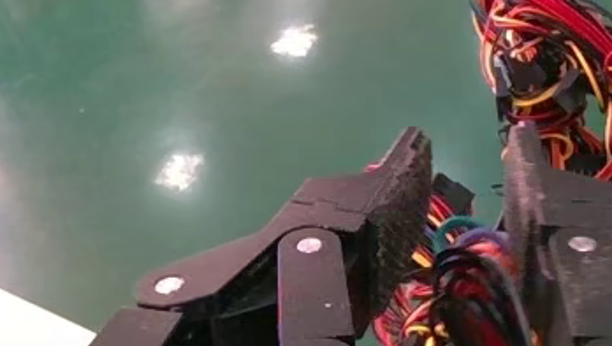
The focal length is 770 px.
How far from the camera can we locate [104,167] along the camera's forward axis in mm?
2297

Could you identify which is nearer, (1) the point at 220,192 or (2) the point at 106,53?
(1) the point at 220,192

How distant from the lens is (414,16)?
2.465m

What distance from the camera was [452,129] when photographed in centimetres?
201.8

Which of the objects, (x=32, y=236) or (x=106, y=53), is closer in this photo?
(x=32, y=236)

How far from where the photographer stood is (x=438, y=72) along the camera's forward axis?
2.218 meters

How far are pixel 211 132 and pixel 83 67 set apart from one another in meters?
0.738

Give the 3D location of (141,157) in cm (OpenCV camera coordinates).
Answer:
(-46.5, -4.8, 229.0)

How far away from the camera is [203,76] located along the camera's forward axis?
8.281ft

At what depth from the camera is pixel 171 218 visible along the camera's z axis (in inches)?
81.31

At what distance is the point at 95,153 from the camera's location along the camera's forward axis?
2.370 meters

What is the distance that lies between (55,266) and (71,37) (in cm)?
119.9

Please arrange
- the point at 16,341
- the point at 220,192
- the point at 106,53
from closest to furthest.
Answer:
the point at 16,341
the point at 220,192
the point at 106,53

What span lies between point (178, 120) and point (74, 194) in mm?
363

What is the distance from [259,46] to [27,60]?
35.84 inches

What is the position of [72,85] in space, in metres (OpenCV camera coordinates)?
(-0.774, -0.300, 2.694)

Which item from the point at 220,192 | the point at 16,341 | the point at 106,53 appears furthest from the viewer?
the point at 106,53

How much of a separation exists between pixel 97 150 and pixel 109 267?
0.512m

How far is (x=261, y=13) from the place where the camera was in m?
2.740

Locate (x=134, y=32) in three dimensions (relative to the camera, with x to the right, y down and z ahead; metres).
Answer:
(-0.614, -0.514, 2.869)

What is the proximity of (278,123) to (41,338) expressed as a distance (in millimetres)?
1432

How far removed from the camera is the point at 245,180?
2096 millimetres
